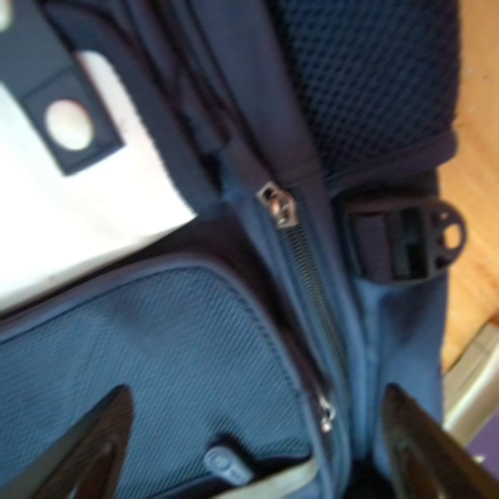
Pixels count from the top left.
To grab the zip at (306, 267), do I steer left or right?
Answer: Right
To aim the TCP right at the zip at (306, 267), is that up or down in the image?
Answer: Up
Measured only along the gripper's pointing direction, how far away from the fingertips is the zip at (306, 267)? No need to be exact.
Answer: 3 centimeters
